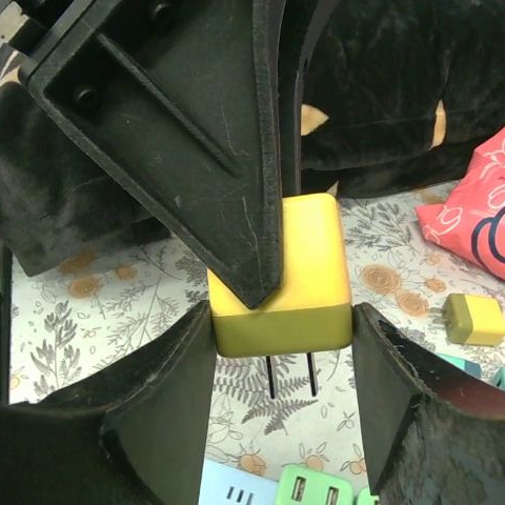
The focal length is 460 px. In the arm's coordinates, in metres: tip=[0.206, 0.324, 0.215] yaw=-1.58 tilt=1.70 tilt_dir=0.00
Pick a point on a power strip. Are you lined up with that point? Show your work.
Power strip: pixel (250, 484)
Going straight down, the gripper lands at: (284, 313)
Error right in the picture ≈ -0.012 m
Error up in the picture ≈ 0.013 m, after correcting for the viewing angle (in raw pixels, the point is below the landing spot)
Picture right, in the arm's axes = (cos(yaw), sin(yaw)) = (cos(-1.58), sin(-1.58)) = (-0.009, -1.000)
Picture up, in the arm's axes = (-sin(yaw), cos(yaw)) = (1.000, -0.009)
Move = error right * picture right + error up * picture up = -0.012 * (-0.009, -1.000) + 0.013 * (1.000, -0.009) = (0.013, 0.012) m
Target = tip + move = (0.206, 0.324) + (0.013, 0.012) = (0.219, 0.336) m
Length of the move = sqrt(0.013^2 + 0.012^2) = 0.018 m
Lined up (within 0.02 m)? 0.018 < 0.02, so yes
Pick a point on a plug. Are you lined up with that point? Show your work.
Plug: pixel (473, 315)
Going straight down, the gripper lands at: (284, 313)
Error right in the picture ≈ 0.174 m
Error up in the picture ≈ 0.159 m
Picture right, in the arm's axes = (cos(yaw), sin(yaw)) = (cos(-1.58), sin(-1.58)) = (-0.009, -1.000)
Picture up, in the arm's axes = (-sin(yaw), cos(yaw)) = (1.000, -0.009)
Move = error right * picture right + error up * picture up = 0.174 * (-0.009, -1.000) + 0.159 * (1.000, -0.009) = (0.157, -0.175) m
Target = tip + move = (0.206, 0.324) + (0.157, -0.175) = (0.363, 0.149) m
Length of the move = sqrt(0.157^2 + (-0.175)^2) = 0.235 m
Lined up (within 0.02 m)? 0.235 >= 0.02, so no
